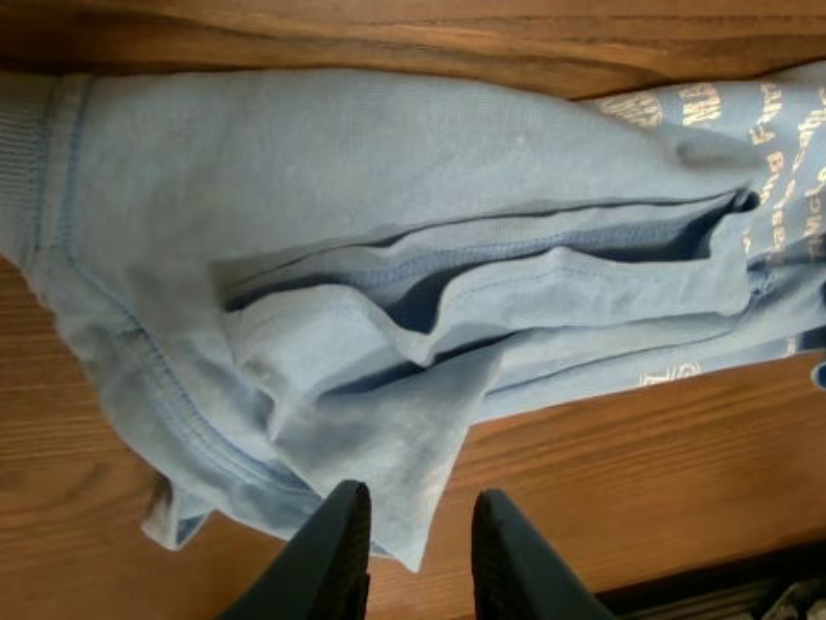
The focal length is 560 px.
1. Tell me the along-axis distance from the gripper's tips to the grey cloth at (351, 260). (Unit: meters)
Approximately 0.091 m.
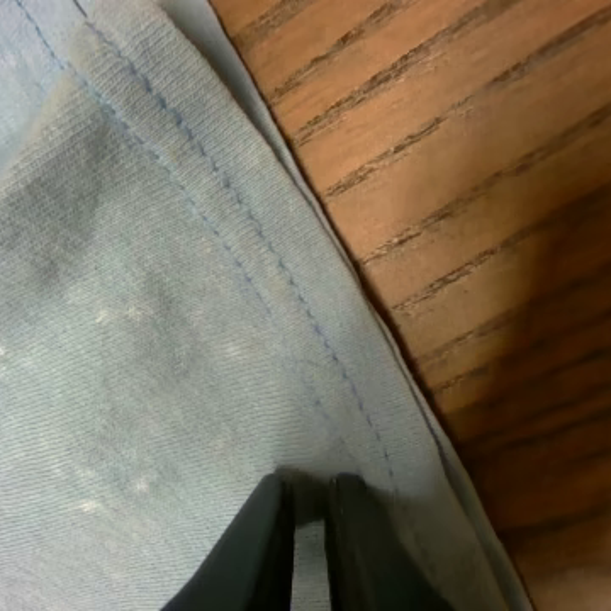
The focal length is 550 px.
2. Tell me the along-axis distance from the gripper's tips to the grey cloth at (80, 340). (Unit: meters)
Approximately 0.020 m.
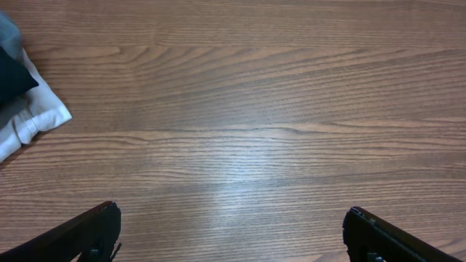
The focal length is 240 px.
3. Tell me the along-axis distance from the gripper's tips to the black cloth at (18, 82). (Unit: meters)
Approximately 0.136 m.
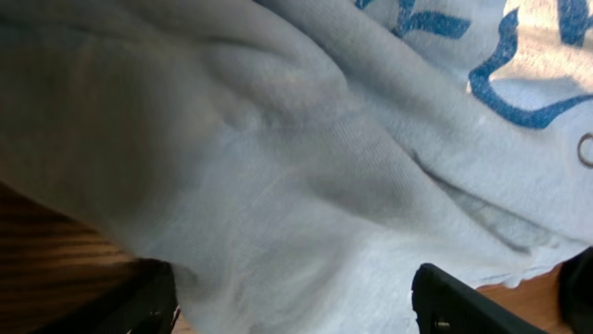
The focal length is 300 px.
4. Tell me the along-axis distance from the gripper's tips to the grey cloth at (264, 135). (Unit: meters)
Approximately 0.015 m.
